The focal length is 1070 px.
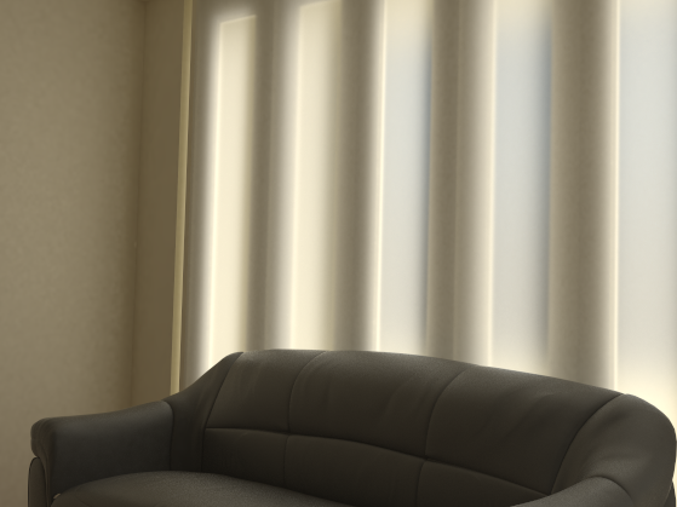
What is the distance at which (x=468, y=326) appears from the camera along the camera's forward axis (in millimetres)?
3939

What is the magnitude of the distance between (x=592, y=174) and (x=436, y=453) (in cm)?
105

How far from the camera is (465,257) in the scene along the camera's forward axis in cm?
395

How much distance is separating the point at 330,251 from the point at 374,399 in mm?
954

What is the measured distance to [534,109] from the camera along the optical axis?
374cm

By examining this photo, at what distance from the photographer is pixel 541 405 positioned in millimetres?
3278

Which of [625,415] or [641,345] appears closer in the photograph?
[625,415]

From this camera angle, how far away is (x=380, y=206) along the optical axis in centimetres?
429

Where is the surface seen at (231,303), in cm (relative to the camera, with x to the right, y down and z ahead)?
(-48, 22, 497)

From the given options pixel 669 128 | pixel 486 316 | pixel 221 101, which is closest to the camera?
pixel 669 128

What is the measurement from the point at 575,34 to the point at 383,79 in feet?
3.05

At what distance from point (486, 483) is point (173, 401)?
162 centimetres

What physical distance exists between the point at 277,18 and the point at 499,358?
75.5 inches

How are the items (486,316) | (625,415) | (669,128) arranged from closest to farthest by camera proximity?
(625,415)
(669,128)
(486,316)

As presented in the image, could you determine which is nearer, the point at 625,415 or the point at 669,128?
the point at 625,415

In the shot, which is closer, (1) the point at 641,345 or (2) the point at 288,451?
(1) the point at 641,345

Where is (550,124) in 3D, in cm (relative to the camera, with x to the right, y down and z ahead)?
(74, -45, 369)

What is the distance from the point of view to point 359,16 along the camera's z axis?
4.41 metres

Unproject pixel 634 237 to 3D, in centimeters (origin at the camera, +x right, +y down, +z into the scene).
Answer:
(96, -5, 343)

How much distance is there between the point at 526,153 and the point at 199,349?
2071 mm

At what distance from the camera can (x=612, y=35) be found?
351cm

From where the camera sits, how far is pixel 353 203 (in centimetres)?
440

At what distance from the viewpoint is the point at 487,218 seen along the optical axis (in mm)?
3884
